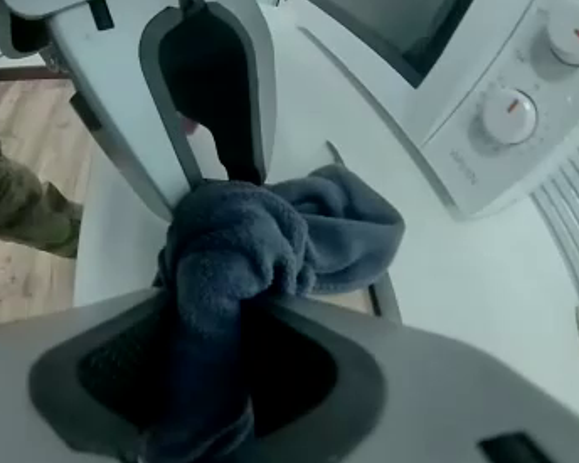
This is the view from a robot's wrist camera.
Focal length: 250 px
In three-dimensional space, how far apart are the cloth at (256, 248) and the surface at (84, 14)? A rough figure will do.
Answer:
Somewhere around 11 cm.
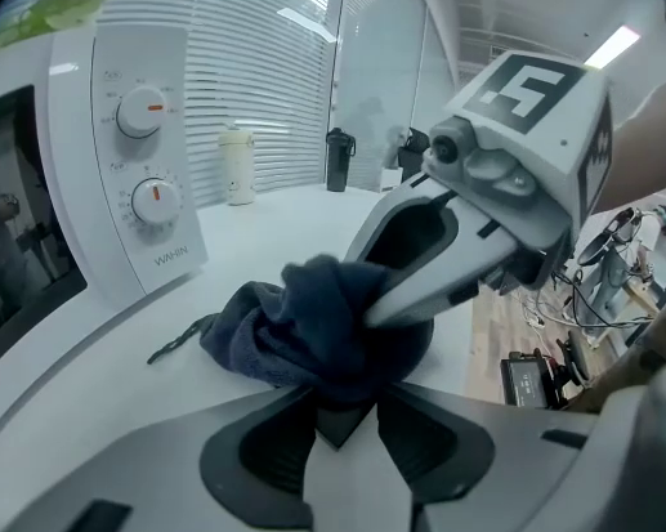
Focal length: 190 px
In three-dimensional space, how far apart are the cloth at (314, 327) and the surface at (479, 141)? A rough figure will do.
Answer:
Somewhere around 16 cm.
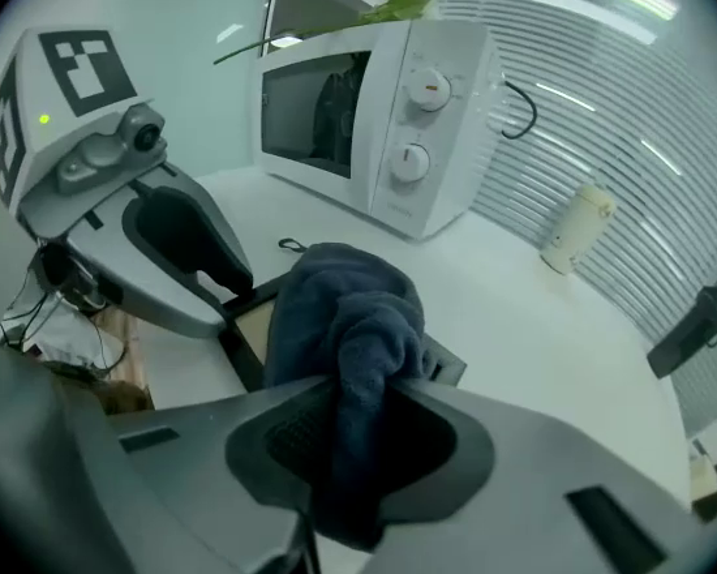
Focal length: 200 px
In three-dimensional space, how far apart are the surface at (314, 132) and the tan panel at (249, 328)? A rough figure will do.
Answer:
Somewhere around 29 cm.
